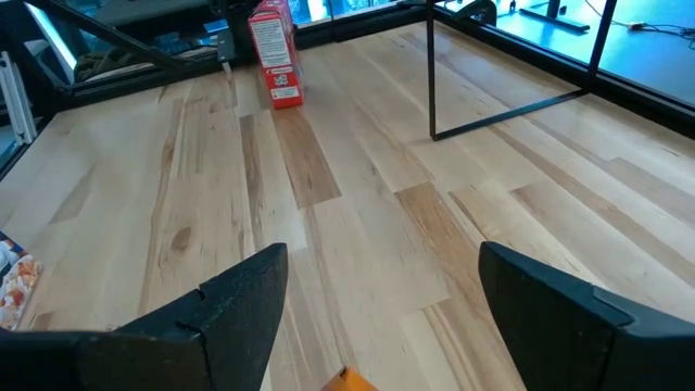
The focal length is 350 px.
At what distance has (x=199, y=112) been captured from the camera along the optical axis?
535mm

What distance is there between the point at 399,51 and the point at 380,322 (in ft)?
1.630

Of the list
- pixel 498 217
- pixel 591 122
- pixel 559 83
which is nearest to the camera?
pixel 498 217

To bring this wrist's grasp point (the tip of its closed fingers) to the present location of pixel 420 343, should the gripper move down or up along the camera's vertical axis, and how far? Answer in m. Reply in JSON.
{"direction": "down", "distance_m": 0.074}

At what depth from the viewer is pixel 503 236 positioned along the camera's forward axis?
0.900 ft

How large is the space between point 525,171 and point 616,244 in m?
0.099

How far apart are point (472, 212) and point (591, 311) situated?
0.242 metres

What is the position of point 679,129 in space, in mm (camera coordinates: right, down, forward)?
(311, -63, 335)

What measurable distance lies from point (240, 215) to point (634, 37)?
3.237m

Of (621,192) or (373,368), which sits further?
(621,192)

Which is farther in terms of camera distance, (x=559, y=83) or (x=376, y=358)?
(x=559, y=83)

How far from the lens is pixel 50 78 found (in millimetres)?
595

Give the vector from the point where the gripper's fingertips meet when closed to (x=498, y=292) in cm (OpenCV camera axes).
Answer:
(2.8, 0.7, -1.6)

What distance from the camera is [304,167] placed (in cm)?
38.2

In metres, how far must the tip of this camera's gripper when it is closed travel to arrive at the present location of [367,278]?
0.160

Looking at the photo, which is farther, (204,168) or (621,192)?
(204,168)

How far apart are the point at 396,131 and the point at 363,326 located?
0.242 metres

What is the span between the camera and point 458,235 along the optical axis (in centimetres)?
28.2

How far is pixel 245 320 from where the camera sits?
7.5cm

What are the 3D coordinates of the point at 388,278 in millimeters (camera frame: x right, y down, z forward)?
(25, 61, 260)

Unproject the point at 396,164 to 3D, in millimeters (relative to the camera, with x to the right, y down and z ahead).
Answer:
(43, -32, 363)

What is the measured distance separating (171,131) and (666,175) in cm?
56.7

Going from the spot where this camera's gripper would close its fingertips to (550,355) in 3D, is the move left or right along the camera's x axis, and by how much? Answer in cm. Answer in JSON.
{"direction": "right", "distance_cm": 3.1}

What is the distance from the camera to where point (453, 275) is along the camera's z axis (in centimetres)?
25.5

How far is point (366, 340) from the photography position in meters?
0.227

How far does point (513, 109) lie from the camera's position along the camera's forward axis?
410 mm

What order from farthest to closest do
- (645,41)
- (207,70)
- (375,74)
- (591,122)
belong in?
(645,41), (207,70), (375,74), (591,122)
